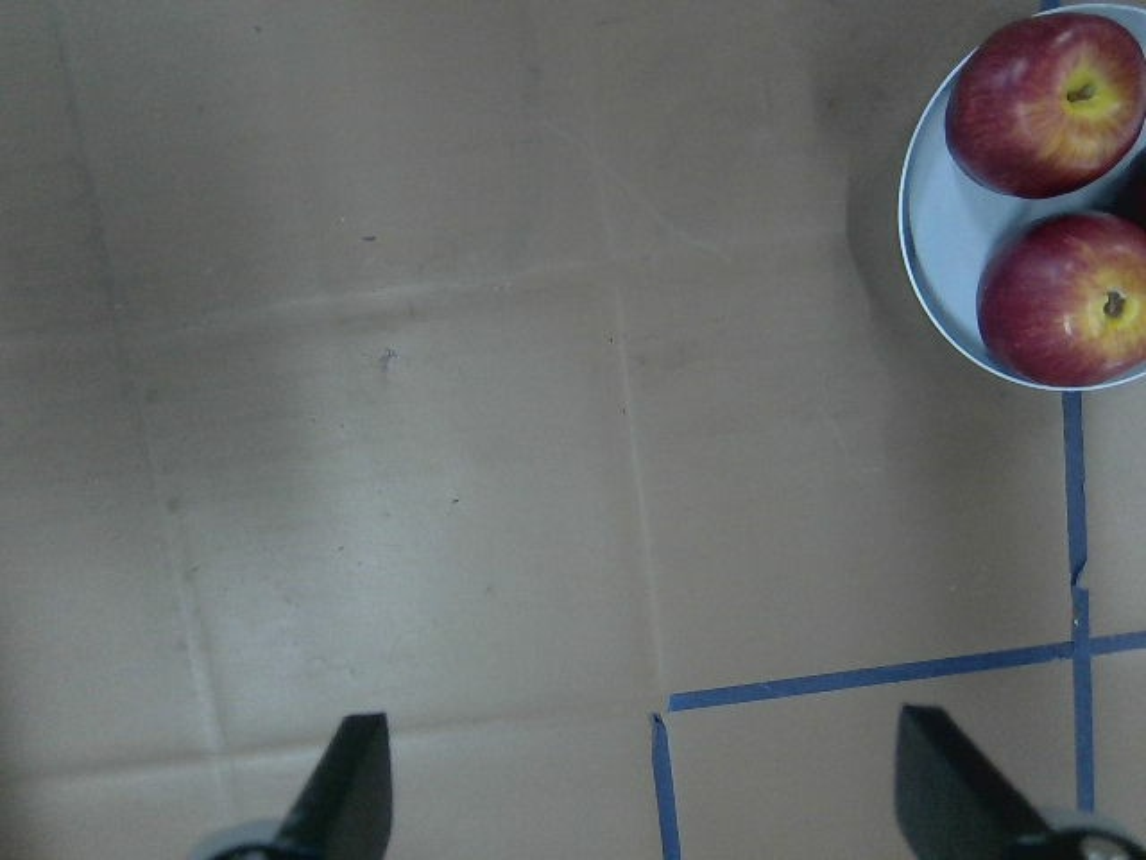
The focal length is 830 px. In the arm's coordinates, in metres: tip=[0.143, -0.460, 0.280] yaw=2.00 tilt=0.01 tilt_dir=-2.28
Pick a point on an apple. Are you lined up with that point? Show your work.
Apple: pixel (1064, 285)
Where the gripper would land: (603, 494)
Offset right in the picture ≈ 0.202 m
Offset up in the picture ≈ 0.101 m
Picture right, in the arm's axes = (cos(yaw), sin(yaw)) = (cos(2.00), sin(2.00)) = (-0.416, 0.909)
Picture up, in the arm's axes = (-sin(yaw), cos(yaw)) = (-0.909, -0.416)
Move = offset right × picture right + offset up × picture up = 0.202 × (-0.416, 0.909) + 0.101 × (-0.909, -0.416) = (-0.176, 0.142) m
New position = tip + move = (0.143, -0.460) + (-0.176, 0.142) = (-0.033, -0.318) m
Length of the move = √((-0.176)² + 0.142²) = 0.226 m
Lined up (within 0.02 m)? 0.226 ≥ 0.02, so no
